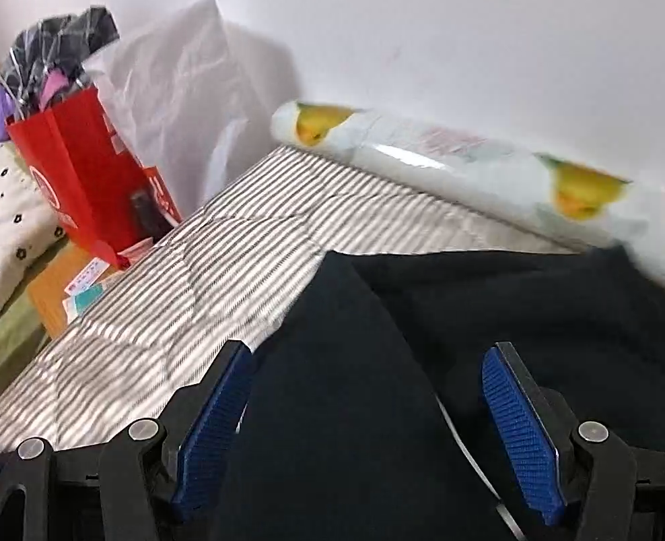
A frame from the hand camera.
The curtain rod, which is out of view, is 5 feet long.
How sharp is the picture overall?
Somewhat soft and grainy
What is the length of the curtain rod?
5 feet
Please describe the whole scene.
A gripper with two blue-padded fingers is over a black cloth lying on a striped, wrinkled sheet. A long patterned roll rests along the white wall behind it. On the left are a red bag with fabric on top, a white bag and some smaller items.
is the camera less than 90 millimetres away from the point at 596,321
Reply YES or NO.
NO
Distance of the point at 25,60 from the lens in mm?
roughly 444 millimetres
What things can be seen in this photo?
There is a black cloth, a striped sheet, a long roll with a yellow fruit pattern, a red bag, a white bag and a gripper with blue pads.
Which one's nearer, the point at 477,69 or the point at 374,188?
the point at 477,69
